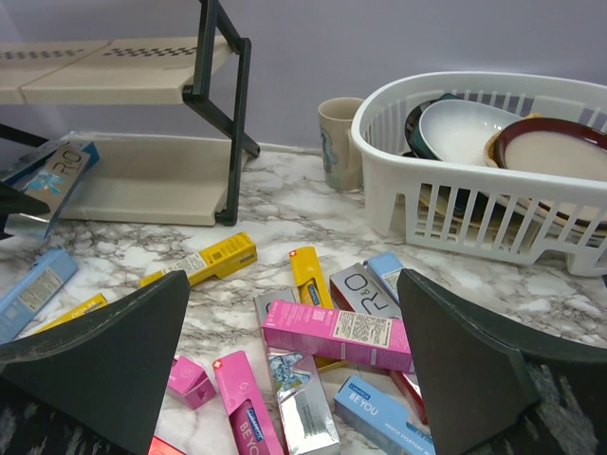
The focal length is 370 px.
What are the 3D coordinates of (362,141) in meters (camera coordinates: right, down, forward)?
(0.072, -0.112, 0.475)

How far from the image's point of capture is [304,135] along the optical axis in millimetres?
794

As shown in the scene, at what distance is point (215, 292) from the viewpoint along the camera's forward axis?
513mm

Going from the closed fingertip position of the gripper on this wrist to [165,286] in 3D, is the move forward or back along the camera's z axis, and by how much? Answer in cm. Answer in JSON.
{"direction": "back", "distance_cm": 2.3}

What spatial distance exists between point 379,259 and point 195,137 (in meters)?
0.563

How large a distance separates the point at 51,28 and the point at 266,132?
0.493 meters

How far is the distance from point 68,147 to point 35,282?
11.03 inches

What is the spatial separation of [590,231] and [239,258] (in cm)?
43.7

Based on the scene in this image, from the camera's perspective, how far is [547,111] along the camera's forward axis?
612 mm

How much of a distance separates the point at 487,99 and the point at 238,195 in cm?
47.3

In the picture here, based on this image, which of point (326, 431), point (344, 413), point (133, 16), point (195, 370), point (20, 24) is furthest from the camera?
point (20, 24)

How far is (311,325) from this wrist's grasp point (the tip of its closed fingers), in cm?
24.1

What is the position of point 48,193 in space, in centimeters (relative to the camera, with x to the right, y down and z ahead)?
(-39.9, -5.5, 57.1)

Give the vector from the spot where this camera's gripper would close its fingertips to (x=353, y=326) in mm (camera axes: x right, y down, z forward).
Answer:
(53, 77, 224)

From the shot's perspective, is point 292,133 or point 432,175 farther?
point 292,133

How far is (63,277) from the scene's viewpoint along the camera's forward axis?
1.744 feet

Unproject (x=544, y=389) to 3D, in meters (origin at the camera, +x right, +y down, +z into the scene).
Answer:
(0.037, 0.025, 0.057)

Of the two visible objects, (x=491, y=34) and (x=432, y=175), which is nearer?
(x=432, y=175)

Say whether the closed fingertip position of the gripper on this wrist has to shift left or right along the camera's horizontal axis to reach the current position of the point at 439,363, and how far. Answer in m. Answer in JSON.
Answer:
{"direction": "right", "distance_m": 0.043}

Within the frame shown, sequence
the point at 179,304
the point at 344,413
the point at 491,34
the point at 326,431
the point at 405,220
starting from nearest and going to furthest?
the point at 179,304
the point at 326,431
the point at 344,413
the point at 405,220
the point at 491,34

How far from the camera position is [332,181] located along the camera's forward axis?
67.2 cm

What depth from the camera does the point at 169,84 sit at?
47.2cm

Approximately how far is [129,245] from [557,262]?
2.105 feet

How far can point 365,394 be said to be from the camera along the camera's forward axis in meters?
0.356

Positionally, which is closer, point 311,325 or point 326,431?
point 326,431

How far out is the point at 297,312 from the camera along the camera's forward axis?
39.0cm

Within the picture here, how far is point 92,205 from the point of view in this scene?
0.641m
